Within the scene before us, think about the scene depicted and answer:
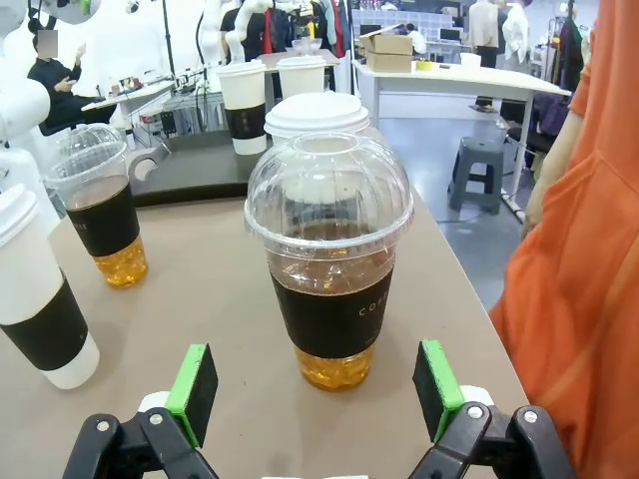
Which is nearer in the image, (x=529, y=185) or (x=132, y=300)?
(x=132, y=300)

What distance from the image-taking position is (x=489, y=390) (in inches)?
9.63

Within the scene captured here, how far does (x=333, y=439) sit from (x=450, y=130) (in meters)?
3.94

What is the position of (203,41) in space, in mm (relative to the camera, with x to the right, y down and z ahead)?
(-717, -1271, 1876)

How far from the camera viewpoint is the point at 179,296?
35.3 cm

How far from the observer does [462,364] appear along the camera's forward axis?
26.8 cm

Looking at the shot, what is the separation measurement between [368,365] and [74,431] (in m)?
0.25

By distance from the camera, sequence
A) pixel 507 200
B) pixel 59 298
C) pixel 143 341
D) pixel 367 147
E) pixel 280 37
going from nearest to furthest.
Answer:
1. pixel 367 147
2. pixel 59 298
3. pixel 143 341
4. pixel 507 200
5. pixel 280 37

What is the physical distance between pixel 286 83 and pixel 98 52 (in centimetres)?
209.9

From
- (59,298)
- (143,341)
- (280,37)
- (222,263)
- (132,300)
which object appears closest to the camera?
(59,298)

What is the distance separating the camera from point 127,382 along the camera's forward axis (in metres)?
0.27

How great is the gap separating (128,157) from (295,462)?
78.1 centimetres

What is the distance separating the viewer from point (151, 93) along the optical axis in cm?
192.7

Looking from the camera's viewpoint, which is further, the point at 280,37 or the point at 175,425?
the point at 280,37

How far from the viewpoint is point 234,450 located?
219 millimetres

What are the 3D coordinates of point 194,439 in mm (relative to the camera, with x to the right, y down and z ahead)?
(-40, 61, 100)

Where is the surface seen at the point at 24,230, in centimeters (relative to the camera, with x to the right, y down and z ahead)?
(-20.2, -1.3, 18.7)

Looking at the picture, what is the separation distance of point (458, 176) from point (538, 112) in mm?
1052

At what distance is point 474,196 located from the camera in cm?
215.3

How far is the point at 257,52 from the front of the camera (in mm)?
3206

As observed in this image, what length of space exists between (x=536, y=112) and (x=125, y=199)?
293.5 centimetres

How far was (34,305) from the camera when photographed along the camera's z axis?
0.667 feet

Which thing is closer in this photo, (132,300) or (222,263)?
(132,300)
